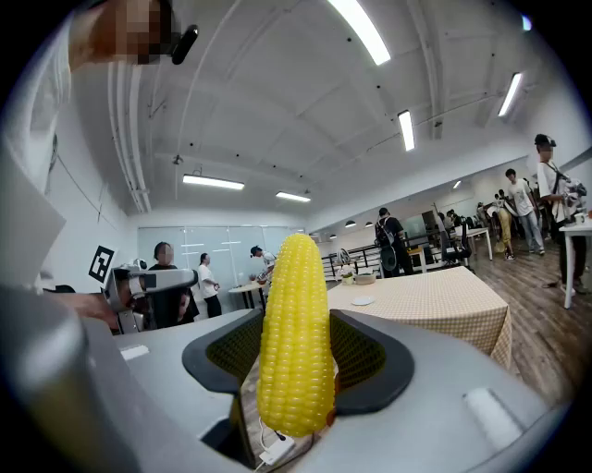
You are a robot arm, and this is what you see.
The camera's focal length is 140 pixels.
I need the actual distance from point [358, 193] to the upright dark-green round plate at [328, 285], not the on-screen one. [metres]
Upright dark-green round plate not found.
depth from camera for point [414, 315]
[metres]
0.46
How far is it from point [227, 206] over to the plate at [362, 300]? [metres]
3.89
